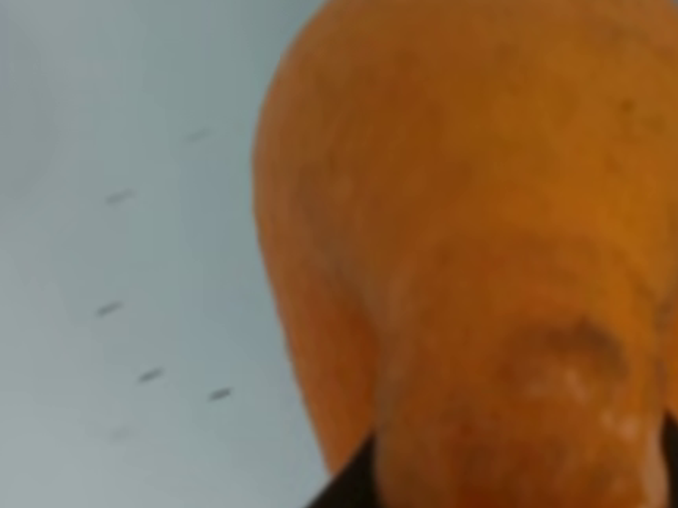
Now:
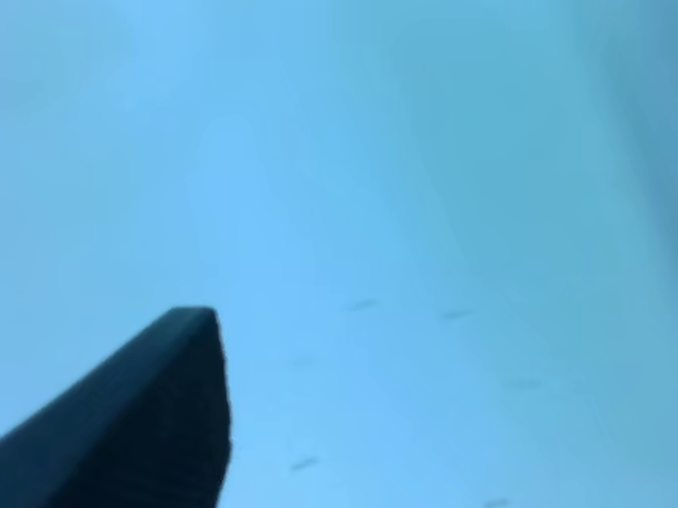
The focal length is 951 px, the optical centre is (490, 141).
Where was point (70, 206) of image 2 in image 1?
out of view
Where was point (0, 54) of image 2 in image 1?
out of view
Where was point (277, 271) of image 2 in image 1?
[148, 71]
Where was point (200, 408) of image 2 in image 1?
on the gripper
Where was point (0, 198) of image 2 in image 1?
out of view
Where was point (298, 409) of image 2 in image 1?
[161, 215]
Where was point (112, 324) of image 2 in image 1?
out of view
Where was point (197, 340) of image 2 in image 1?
on the gripper
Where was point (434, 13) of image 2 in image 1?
out of view
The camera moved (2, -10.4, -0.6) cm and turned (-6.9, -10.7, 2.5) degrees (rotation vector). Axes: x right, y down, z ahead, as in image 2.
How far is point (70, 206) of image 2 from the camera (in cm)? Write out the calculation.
In image 1: out of view, so can't triangulate
Depth ≈ 34.5 cm
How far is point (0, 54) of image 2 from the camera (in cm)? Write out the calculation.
In image 1: out of view, so can't triangulate
Depth ≈ 35.0 cm
